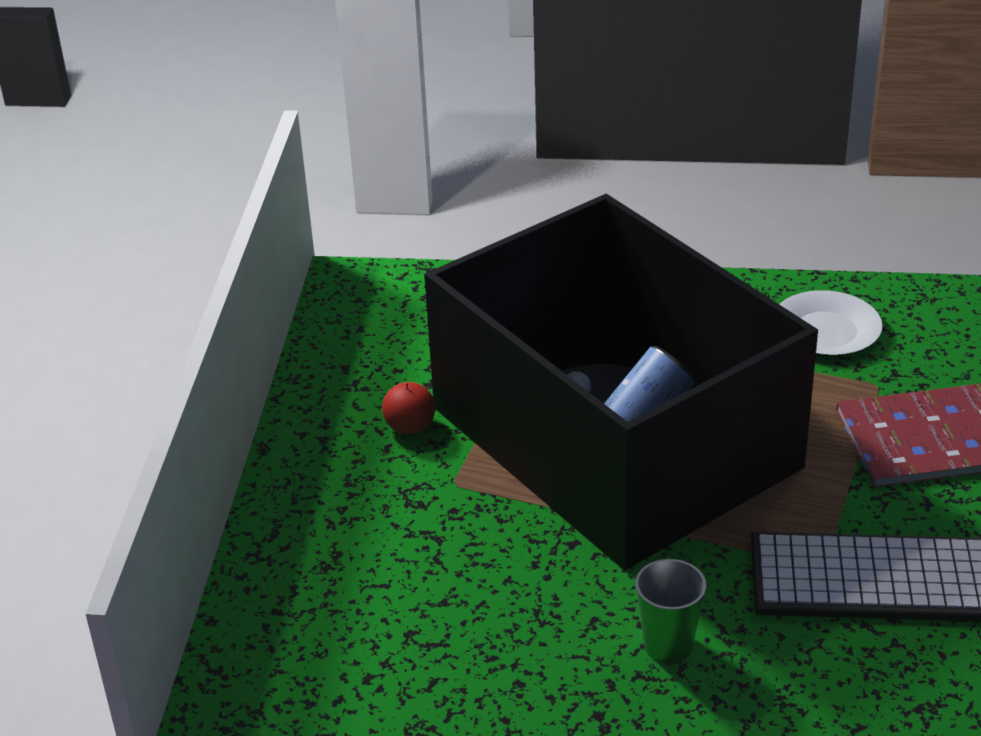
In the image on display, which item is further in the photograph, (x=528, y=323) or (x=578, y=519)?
(x=528, y=323)

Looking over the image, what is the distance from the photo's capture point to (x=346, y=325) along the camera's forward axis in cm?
250.9

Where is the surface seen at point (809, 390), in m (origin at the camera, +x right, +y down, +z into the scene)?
(0.393, 0.028, 2.145)

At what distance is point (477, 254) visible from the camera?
224.5cm

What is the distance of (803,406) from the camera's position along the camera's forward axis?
2154mm

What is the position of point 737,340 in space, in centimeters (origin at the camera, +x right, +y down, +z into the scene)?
(31.5, -3.5, 221.9)

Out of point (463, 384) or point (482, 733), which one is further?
point (463, 384)

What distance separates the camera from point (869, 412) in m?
2.287

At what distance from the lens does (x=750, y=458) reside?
7.017 feet

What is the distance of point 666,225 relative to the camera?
400.1 centimetres

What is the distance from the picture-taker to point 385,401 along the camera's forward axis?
89.99 inches

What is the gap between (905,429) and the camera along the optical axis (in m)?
2.257

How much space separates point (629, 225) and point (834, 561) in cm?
53.7

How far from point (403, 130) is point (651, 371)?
6.054ft

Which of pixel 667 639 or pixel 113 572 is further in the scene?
pixel 667 639

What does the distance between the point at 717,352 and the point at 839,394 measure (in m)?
0.198

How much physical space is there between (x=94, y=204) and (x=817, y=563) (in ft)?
8.413
